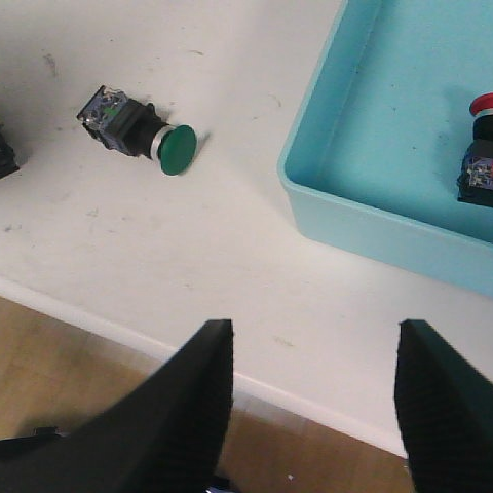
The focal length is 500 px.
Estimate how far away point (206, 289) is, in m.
0.35
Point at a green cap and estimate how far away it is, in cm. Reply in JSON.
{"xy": [177, 149], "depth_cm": 35.7}
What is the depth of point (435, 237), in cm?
26.6
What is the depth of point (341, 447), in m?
1.06
